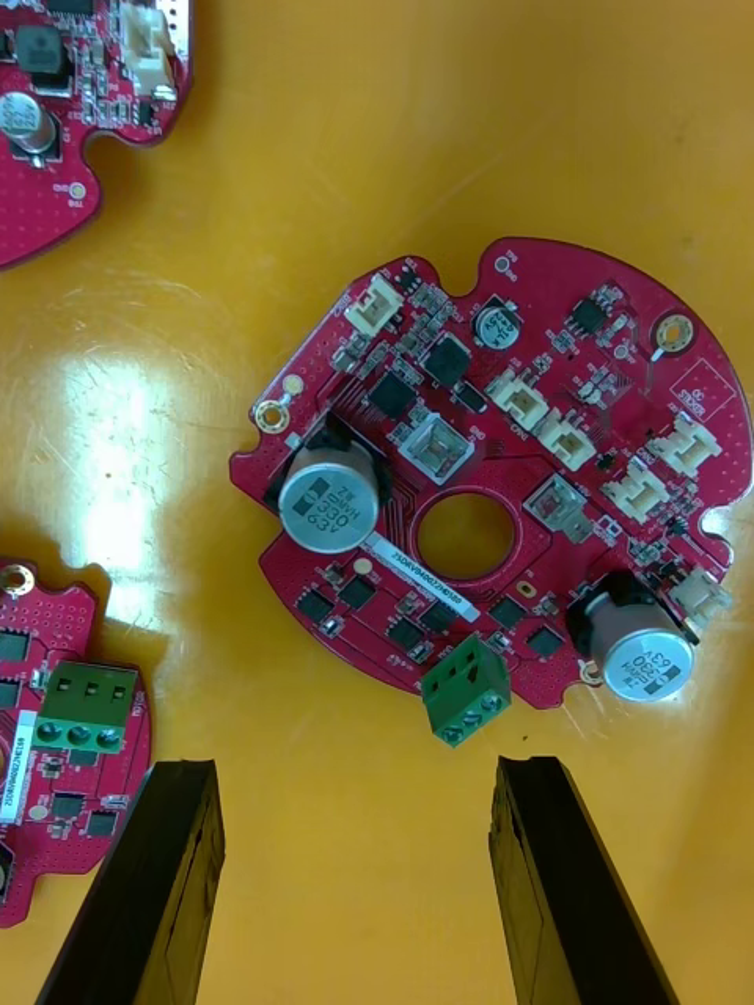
If the robot was trying to centre the round red circuit board located at [619, 361], did its aim overshoot to the right? No
Would a gripper entering from the right border of the photo reach the round red circuit board located at [619, 361] sooner than one entering from the left border? Yes
